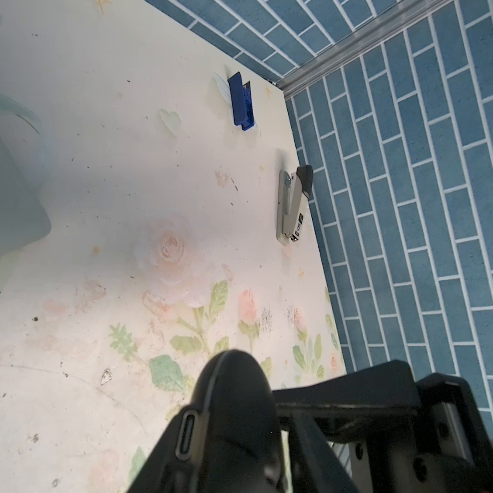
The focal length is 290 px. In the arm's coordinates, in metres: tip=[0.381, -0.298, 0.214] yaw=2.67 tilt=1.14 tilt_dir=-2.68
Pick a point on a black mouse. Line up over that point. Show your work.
Black mouse: pixel (230, 423)
Spot straight below the gripper: (22, 390)
Offset right in the image ≈ -0.010 m (as if seen from straight overhead; perspective puts the point's pixel right of the landing spot)
Offset up in the image ≈ -0.001 m
Image right, in the arm's axes = (cos(yaw), sin(yaw)) = (cos(2.67), sin(2.67)) = (-0.891, 0.454)
Image up, in the arm's axes = (-sin(yaw), cos(yaw)) = (-0.454, -0.891)
Move = offset right × image right + offset up × image up = -0.010 × (-0.891, 0.454) + (-0.001) × (-0.454, -0.891) = (0.009, -0.004) m
Goal = tip + move = (0.381, -0.298) + (0.009, -0.004) = (0.390, -0.302) m
Length of the move = √(0.009² + (-0.004)²) = 0.010 m
Lined up to begin with (within 0.02 m)? 0.010 < 0.02, so yes
